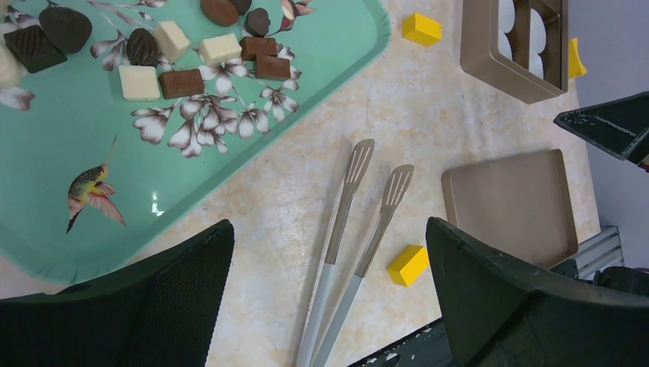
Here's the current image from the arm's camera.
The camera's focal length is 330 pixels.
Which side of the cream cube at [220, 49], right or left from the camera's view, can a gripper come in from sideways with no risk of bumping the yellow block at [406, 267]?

left

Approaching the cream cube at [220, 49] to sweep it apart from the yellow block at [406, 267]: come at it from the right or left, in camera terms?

right

